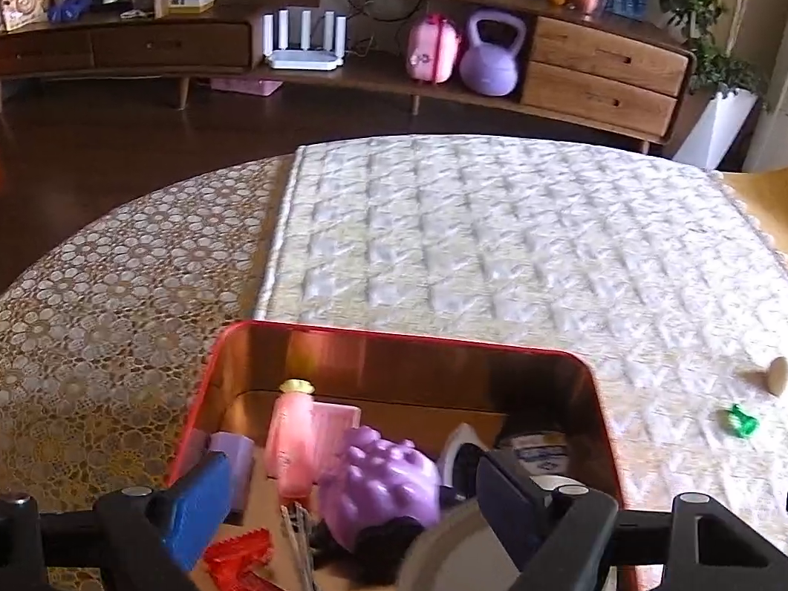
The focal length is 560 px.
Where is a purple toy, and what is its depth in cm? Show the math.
Position in the image: (380, 482)
Edges: (317, 502), (433, 463)
Apparent size = √((433 − 317)² + (502 − 463)²) = 122 px
Physical size ≈ 5.0 cm
Distance from the camera = focal length × physical size / apparent size = 560 × 5.0 / 122 = 23.0 cm
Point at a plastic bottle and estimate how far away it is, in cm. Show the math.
Position in the image: (289, 436)
Edges: (268, 439), (314, 438)
Apparent size = √((314 − 268)² + (439 − 438)²) = 46 px
Physical size ≈ 2.2 cm
Distance from the camera = focal length × physical size / apparent size = 560 × 2.2 / 46 = 26.8 cm
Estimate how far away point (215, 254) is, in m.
0.404
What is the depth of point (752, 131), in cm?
151.2
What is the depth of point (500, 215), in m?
0.459
